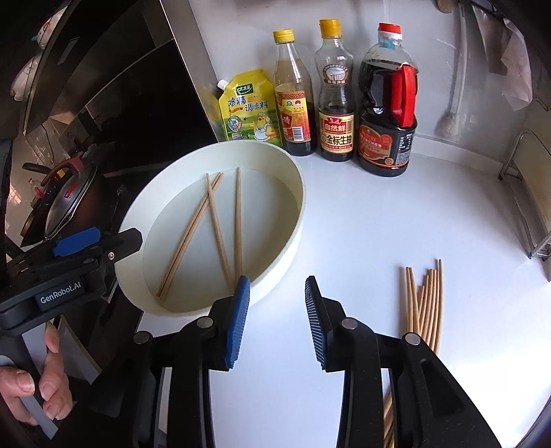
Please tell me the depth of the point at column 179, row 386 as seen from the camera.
Around 4.4cm.
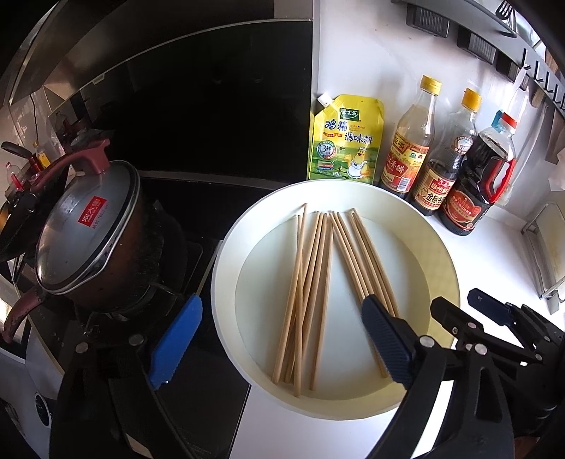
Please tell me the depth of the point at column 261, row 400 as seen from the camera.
Around 20.0cm.
